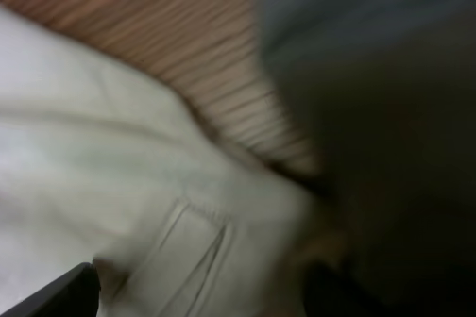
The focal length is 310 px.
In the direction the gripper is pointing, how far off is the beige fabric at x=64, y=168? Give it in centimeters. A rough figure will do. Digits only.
4
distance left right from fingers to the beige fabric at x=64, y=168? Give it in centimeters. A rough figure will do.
6 left
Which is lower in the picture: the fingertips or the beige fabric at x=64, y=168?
the fingertips
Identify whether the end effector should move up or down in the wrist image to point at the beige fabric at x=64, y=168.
up
